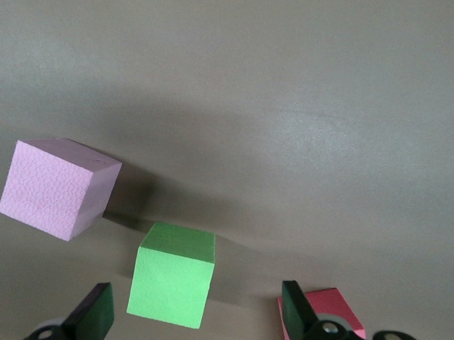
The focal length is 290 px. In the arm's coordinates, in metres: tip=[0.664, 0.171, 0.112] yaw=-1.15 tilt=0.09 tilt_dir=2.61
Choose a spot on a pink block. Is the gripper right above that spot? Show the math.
Pink block: at (60, 182)
Going straight down, the gripper lands at: (213, 222)
Error right in the image ≈ -0.109 m
Error up in the image ≈ 0.051 m
Image right, in the arm's axes = (cos(yaw), sin(yaw)) = (cos(-1.15), sin(-1.15)) = (0.408, -0.913)
Image up, in the arm's axes = (-sin(yaw), cos(yaw)) = (0.913, 0.408)
Move = error right * image right + error up * image up = -0.109 * (0.408, -0.913) + 0.051 * (0.913, 0.408) = (0.002, 0.120) m
Target = tip + move = (0.664, 0.171) + (0.002, 0.120) = (0.666, 0.291) m
Distance to move = sqrt(0.002^2 + 0.120^2) = 0.120 m
Lined up (within 0.02 m)? 0.120 >= 0.02, so no
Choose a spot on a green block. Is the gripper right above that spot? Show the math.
Green block: at (174, 260)
Going straight down, the gripper lands at: (213, 222)
Error right in the image ≈ -0.026 m
Error up in the image ≈ -0.012 m
Image right, in the arm's axes = (cos(yaw), sin(yaw)) = (cos(-1.15), sin(-1.15)) = (0.408, -0.913)
Image up, in the arm's axes = (-sin(yaw), cos(yaw)) = (0.913, 0.408)
Move = error right * image right + error up * image up = -0.026 * (0.408, -0.913) + (-0.012) * (0.913, 0.408) = (-0.022, 0.019) m
Target = tip + move = (0.664, 0.171) + (-0.022, 0.019) = (0.642, 0.190) m
Distance to move = sqrt((-0.022)^2 + 0.019^2) = 0.029 m
Lined up (within 0.02 m)? 0.029 >= 0.02, so no
